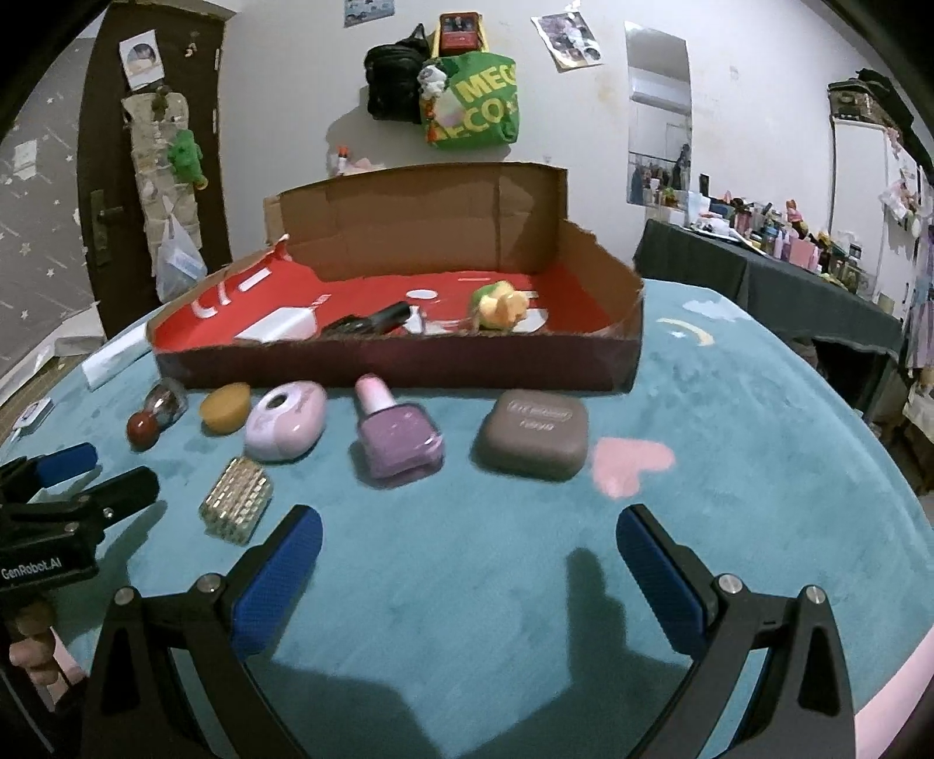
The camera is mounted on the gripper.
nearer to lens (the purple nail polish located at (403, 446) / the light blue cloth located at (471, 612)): The light blue cloth.
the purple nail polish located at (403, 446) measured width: 3.4 cm.
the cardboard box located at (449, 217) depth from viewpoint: 38.0 cm.
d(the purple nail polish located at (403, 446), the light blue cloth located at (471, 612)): 7.5 cm.
